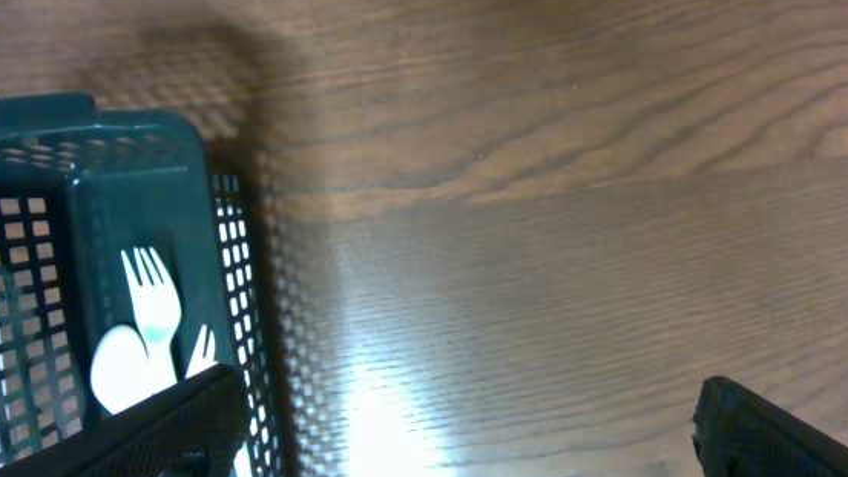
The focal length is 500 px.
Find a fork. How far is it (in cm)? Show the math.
Pixel: (157, 307)
Opposite edges: (137, 322), (182, 312)
Size in pixels = √((182 − 137)² + (322 − 312)²) = 46 px
Physical size ≈ 2.6 cm
Distance from the camera = focal length × physical size / size in pixels = 500 × 2.6 / 46 = 28.3 cm
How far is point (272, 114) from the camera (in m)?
0.290
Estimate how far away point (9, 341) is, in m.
0.240
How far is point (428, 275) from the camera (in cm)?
30.1
